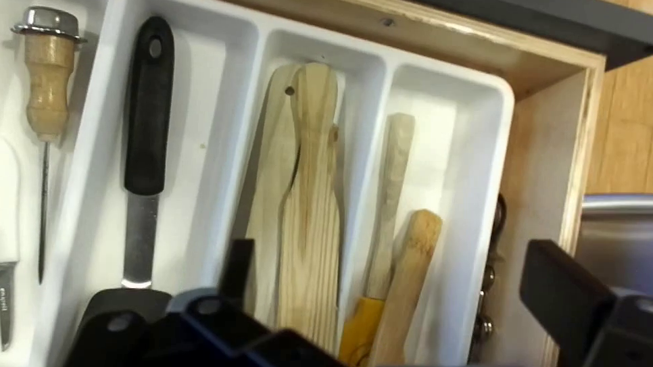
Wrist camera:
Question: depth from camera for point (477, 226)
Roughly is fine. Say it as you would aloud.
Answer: Fifteen inches

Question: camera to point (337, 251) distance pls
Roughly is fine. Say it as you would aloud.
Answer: Fourteen inches

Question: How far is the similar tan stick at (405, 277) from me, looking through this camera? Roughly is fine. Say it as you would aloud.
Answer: Fifteen inches

